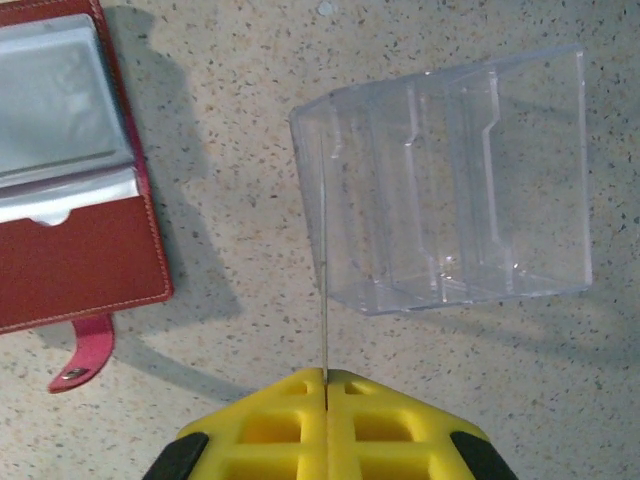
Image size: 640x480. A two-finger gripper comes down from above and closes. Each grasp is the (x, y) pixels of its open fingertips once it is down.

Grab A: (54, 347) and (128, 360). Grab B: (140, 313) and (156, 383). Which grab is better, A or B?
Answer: A

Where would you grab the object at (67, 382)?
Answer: [[88, 327], [91, 386]]

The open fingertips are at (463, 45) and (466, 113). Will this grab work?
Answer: Yes

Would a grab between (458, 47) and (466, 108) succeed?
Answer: Yes

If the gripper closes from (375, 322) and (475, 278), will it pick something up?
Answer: No

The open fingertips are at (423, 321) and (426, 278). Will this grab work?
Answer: Yes

